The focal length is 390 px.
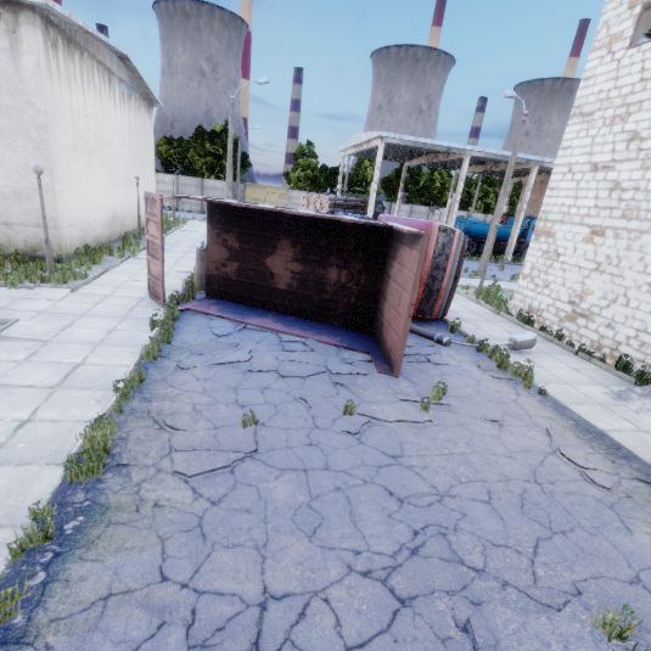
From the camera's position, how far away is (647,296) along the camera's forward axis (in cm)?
1063

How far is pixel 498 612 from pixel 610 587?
1.53 meters

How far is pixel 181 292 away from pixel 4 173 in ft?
25.7

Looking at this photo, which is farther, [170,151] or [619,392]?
[170,151]

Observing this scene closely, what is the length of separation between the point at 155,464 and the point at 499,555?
173 inches

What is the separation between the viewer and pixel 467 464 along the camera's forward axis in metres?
5.99

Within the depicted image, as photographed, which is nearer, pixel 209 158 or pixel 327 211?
pixel 327 211

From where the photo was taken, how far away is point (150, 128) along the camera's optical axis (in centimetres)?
2707

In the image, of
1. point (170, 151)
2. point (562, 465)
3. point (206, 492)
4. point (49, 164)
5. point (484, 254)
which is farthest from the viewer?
point (170, 151)

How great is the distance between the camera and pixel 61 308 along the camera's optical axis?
10160 mm

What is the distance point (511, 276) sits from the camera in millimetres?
24641

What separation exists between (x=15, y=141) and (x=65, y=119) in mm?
2121

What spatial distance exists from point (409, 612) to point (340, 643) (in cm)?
76

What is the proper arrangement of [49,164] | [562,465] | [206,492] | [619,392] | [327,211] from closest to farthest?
[206,492] < [562,465] < [619,392] < [49,164] < [327,211]

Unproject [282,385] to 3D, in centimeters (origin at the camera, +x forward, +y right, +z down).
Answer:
(767, -87, 120)

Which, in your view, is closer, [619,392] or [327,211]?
[619,392]

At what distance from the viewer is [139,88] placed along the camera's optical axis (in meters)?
24.1

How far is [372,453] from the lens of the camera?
5926 millimetres

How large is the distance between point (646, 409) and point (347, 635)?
875 centimetres

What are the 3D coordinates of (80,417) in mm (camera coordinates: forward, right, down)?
(5765, -3769, 1429)

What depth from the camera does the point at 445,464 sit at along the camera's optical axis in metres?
5.92

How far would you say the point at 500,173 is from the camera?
4377 cm

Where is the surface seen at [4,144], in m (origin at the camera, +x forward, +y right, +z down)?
(13.26, -10.97, -6.14)
